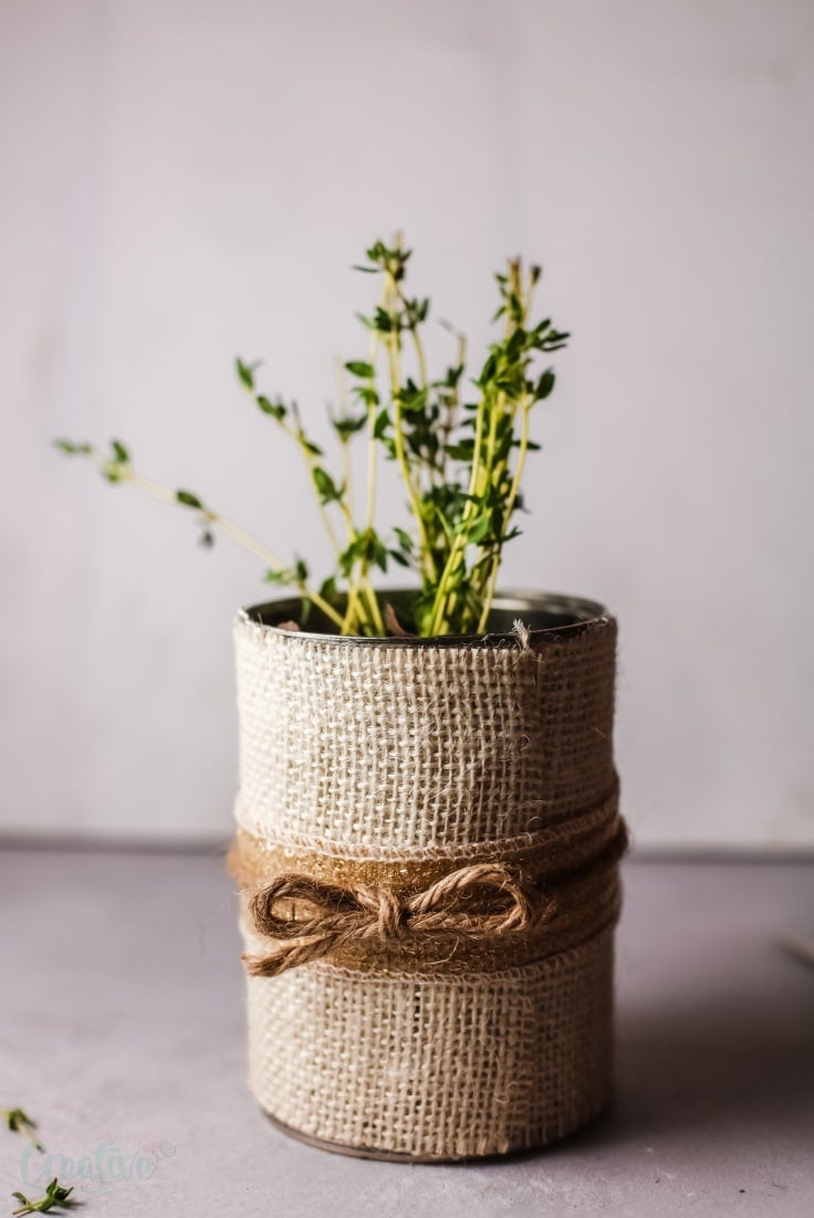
Query: The twine bow at (390,914) is how far from the camera? Answer in a sentence.
Result: The camera is 0.385 m from the twine bow at (390,914).
Query: The burlap wrap at (405,830) is how far from the camera? Answer in a sentence.
Result: The camera is 0.392 m from the burlap wrap at (405,830).
Query: How much jaw opening does the burlap wrap at (405,830) require? Tell me briefly.
Result: The burlap wrap at (405,830): about 0.075 m.
Query: Okay, and how long is the twine bow at (390,914)? Tell me briefly.
Result: Around 0.058 m long.
